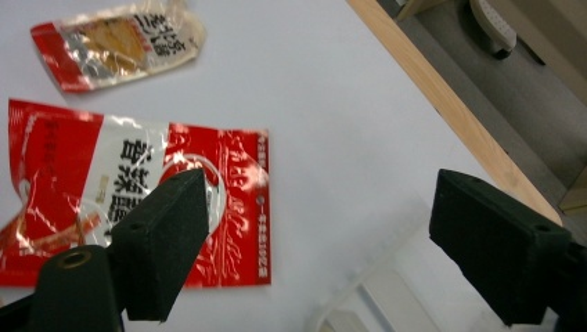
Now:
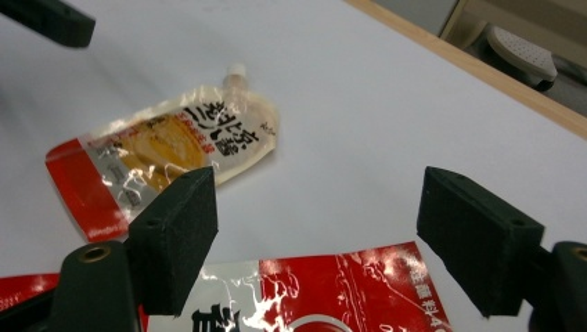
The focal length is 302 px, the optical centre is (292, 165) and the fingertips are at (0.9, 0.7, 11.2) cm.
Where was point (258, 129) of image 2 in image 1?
[186, 41]
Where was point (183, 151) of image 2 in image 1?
[129, 47]
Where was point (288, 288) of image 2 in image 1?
[184, 139]
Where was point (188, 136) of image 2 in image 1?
[134, 37]
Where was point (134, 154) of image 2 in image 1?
[94, 42]
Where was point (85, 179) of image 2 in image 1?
[59, 51]
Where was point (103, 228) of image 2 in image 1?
[72, 84]
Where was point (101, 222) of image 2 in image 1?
[71, 80]
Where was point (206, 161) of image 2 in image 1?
[145, 56]
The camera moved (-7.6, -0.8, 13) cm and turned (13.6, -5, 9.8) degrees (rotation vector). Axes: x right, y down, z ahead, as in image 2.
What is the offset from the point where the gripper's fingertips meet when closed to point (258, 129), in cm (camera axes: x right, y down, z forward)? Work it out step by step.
Match in image 1: (186, 41)
Lens distortion: small
Corrected for the turn = (186, 41) rotated by (-13.6, 5, -9.8) degrees = (208, 136)
Disparity in x = 208 - 258 = -50 px
Pixels from centre = 208 - 292 = -84 px
Depth = (focal length · move right - pixels from centre · move ahead) / disparity = (302 · (-7.6) - (-84) · 13) / (-50) = (-2295.2 - (-1092)) / (-50) = -1203.2 / (-50) = 24.1 cm
Right of the camera = (x - centre x) · depth / focal length = (258 - 292) · 24.1 / 302 = -2.7 cm
Down from the camera = (y - centre y) · depth / focal length = (129 - 165) · 24.1 / 302 = -2.9 cm
From the fingertips = (right, down, depth) - fingertips = (-2.7, -2.9, 24.1) - (0.9, 0.7, 11.2) = (-3.6, -3.6, 12.9) cm
Between the fingers? no
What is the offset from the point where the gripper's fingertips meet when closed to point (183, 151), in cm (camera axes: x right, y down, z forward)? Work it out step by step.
Match in image 1: (129, 47)
Lens distortion: small, but the parallax is too slight for a reliable depth
Estimated depth ≈ 20.4 cm
Right of the camera = (x - centre x) · depth / focal length = (183 - 292) · 20.4 / 302 = -7.4 cm
Down from the camera = (y - centre y) · depth / focal length = (151 - 165) · 20.4 / 302 = -0.9 cm
From the fingertips = (right, down, depth) - fingertips = (-7.4, -0.9, 20.4) - (0.9, 0.7, 11.2) = (-8.3, -1.6, 9.2) cm
Between the fingers? no
